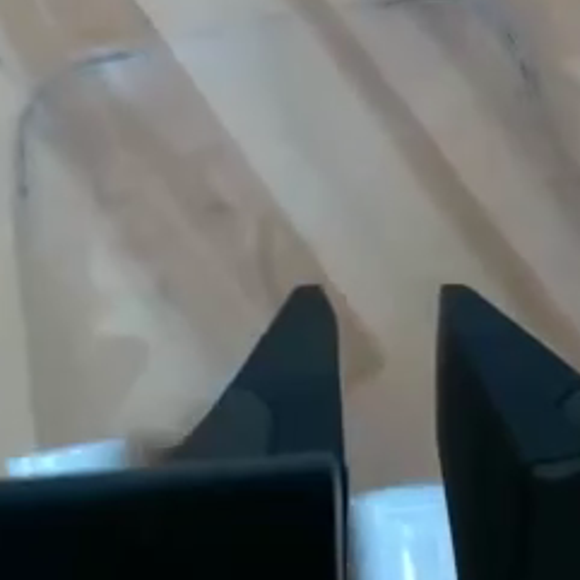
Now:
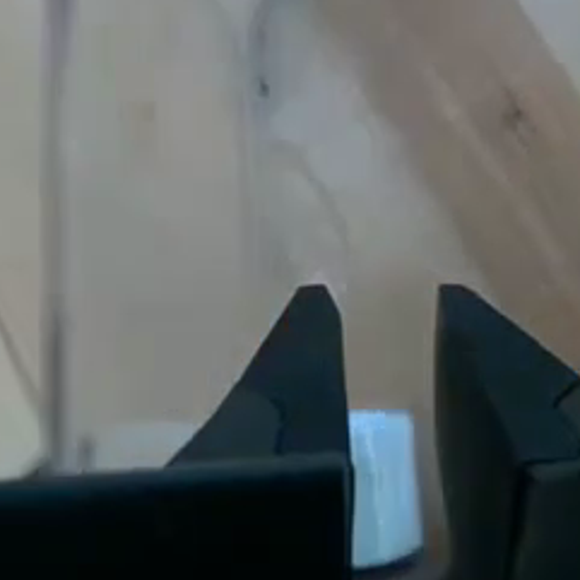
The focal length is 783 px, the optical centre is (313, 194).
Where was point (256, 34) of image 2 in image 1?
[12, 158]
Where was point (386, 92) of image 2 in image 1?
[115, 195]
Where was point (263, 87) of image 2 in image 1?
[25, 192]
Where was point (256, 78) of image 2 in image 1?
[13, 193]
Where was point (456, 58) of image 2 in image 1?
[168, 163]
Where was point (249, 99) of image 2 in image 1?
[8, 212]
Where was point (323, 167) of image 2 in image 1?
[68, 261]
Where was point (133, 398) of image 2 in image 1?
out of view
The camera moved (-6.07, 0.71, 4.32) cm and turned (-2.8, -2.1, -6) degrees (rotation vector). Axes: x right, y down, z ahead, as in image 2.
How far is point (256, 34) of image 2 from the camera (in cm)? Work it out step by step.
In image 1: (12, 158)
Lens distortion: small
With the camera's turn undone = (12, 158) rotated by (2.8, 2.1, 6) degrees = (51, 91)
Disparity in x = 51 - 256 = -205 px
Pixels from centre = 51 - 313 = -262 px
Depth = (focal length × move right - pixels from centre × move ahead) / disparity = (783 × (-6.07) - (-262) × 4.32) / (-205) = (-4752.81 - (-1131.84)) / (-205) = -3620.97 / (-205) = 17.7 cm
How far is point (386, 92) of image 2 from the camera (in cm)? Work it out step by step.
In image 1: (115, 195)
Lens distortion: small
With the camera's turn undone = (115, 195) rotated by (2.8, 2.1, 6) degrees = (148, 138)
Disparity in x = 148 - 386 = -238 px
Pixels from centre = 148 - 313 = -165 px
Depth = (focal length × move right - pixels from centre × move ahead) / disparity = (783 × (-6.07) - (-165) × 4.32) / (-238) = (-4752.81 - (-712.8)) / (-238) = -4040.01 / (-238) = 17.0 cm
